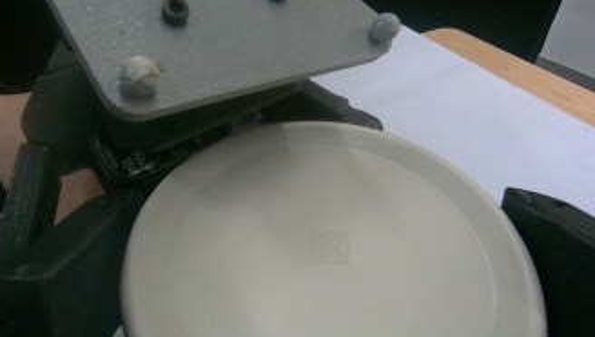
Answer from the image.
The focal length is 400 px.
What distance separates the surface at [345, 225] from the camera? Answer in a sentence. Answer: From the viewpoint of this photo, the surface at [345, 225] is 7.9 cm away.
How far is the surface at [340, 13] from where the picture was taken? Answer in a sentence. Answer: The distance from the camera to the surface at [340, 13] comes out to 7.6 cm.
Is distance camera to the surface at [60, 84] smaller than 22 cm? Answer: yes
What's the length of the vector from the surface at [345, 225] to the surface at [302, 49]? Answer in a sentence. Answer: The 3D distance between the surface at [345, 225] and the surface at [302, 49] comes to 3.5 cm.
